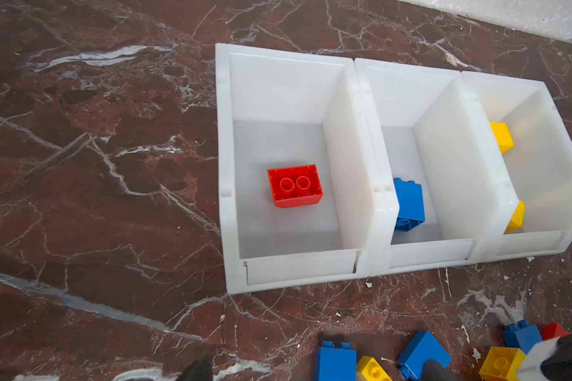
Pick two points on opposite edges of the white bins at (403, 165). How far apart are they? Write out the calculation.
Actual size ≈ 18.4 cm
Edge pixels: (393, 63), (414, 270)
Size in the image = √((414 − 393)² + (270 − 63)²) = 208 px
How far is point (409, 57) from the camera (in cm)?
39.4
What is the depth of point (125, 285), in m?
0.216
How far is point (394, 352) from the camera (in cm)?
25.2
